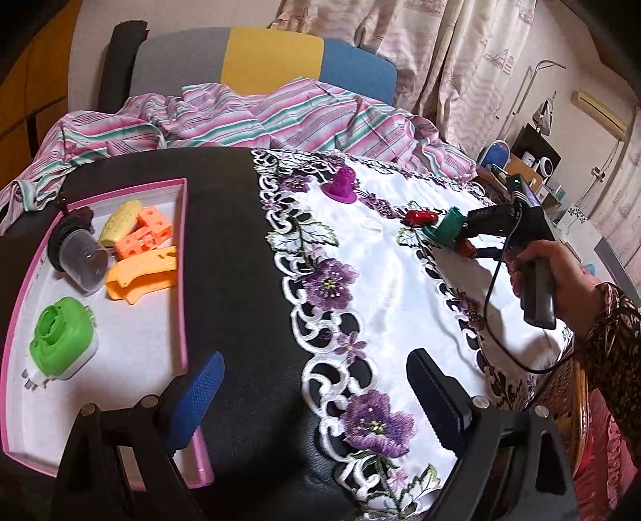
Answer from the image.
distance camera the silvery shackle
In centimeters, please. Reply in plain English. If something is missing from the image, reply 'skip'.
skip
how far pixel (343, 229) from pixel (263, 406)
In centimeters, please. Reply in plain English.
Straight line: 21.8 cm.
Looking at this photo, what's the depth of pixel (332, 306)? In centimeters, please. Reply in plain English.
About 21.6 cm.
Say the depth of the pink tray. In centimeters, please. Reply in plain English. If something is missing from the image, reply 'skip'.
The pink tray sits about 14.0 cm away.
